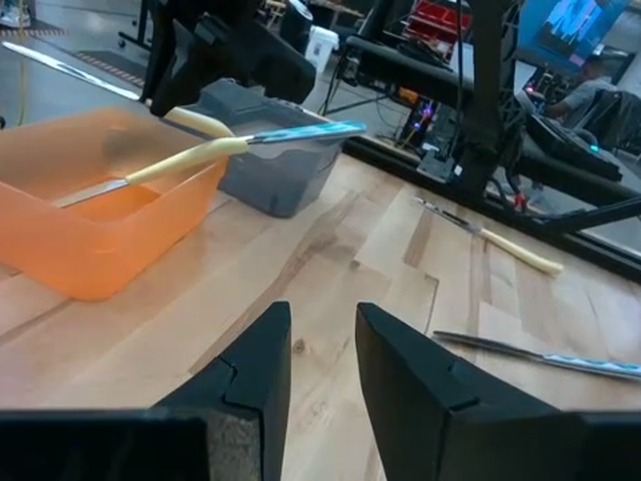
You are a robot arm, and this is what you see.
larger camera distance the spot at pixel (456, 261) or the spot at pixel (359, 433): the spot at pixel (456, 261)
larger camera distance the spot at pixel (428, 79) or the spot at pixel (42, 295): the spot at pixel (428, 79)
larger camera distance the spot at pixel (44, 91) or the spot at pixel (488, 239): the spot at pixel (44, 91)
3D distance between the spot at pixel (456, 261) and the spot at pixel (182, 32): 383 mm
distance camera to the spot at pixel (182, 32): 297 mm
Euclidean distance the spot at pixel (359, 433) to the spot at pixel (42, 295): 218 mm
